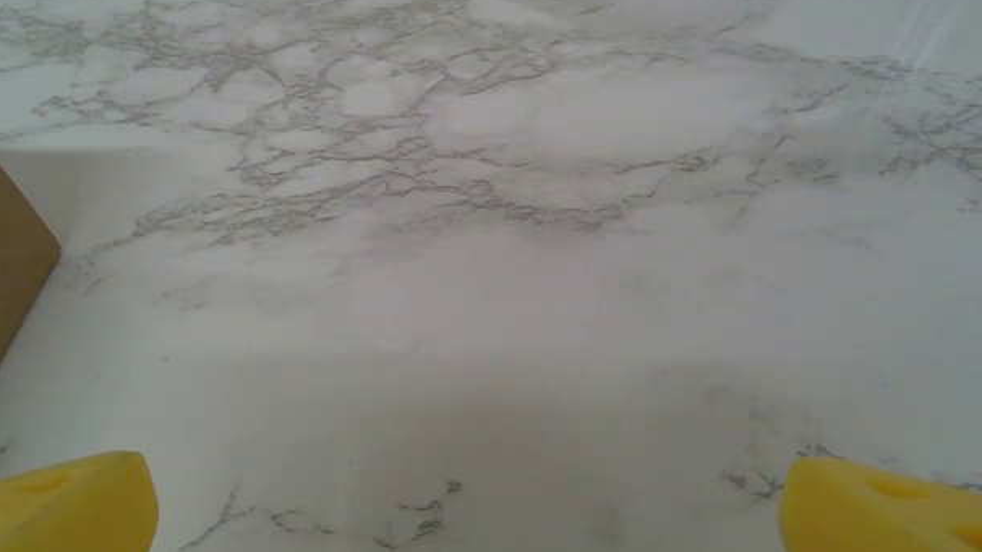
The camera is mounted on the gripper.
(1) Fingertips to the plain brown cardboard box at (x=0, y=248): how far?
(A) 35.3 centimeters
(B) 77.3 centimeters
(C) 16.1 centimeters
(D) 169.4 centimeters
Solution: (C) 16.1 centimeters
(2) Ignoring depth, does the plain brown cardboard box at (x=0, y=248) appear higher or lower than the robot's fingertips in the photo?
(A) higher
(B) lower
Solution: (A) higher
